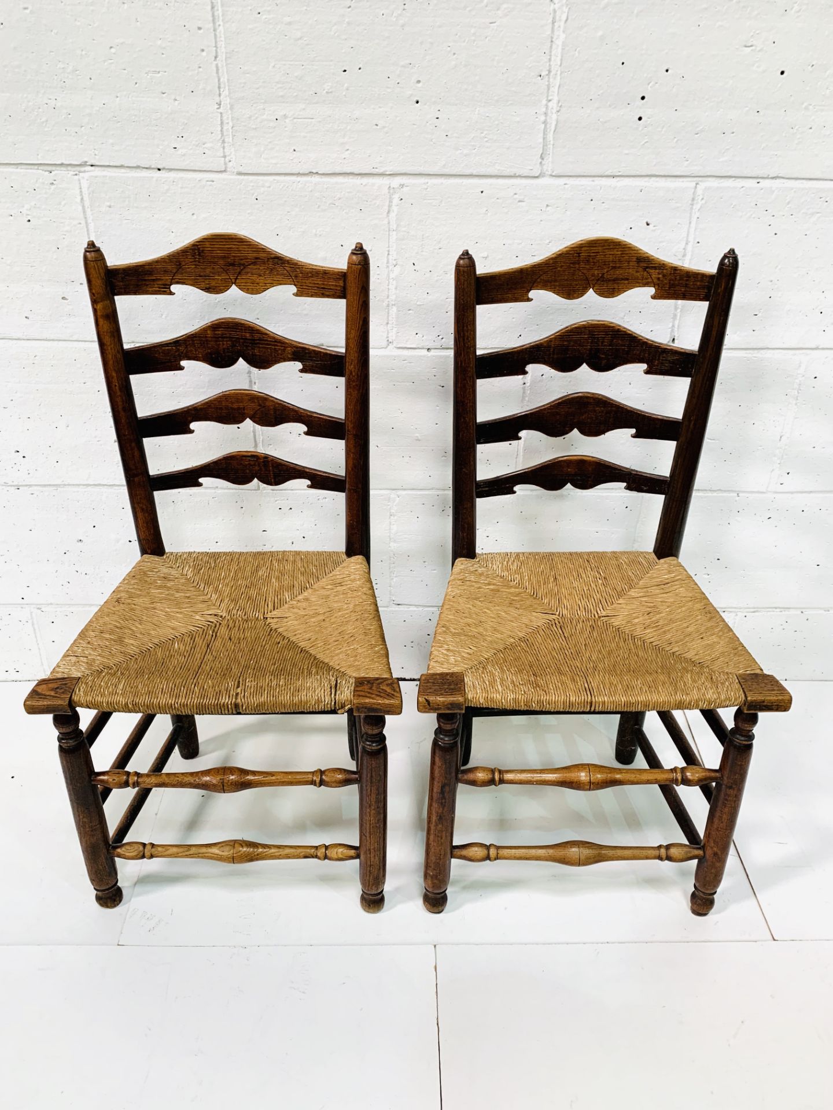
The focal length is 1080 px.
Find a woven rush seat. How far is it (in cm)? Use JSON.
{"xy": [230, 634], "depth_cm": 143.3}
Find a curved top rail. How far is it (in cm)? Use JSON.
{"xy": [225, 270], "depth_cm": 147.8}
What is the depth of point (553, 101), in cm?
151.5
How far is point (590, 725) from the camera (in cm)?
188.7
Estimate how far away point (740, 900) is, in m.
1.54
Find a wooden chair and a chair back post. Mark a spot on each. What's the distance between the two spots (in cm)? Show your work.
Wooden chair: at (225, 595), depth ≈ 151.6 cm
Chair back post: at (358, 403), depth ≈ 151.9 cm
Gap in the image plane ≈ 32.8 cm
Depth gap = 151.9 - 151.6 = 0.3 cm
Total distance = √(gap in the image plane² + depth gap²) = √(32.8² + 0.3²) = 32.8 cm
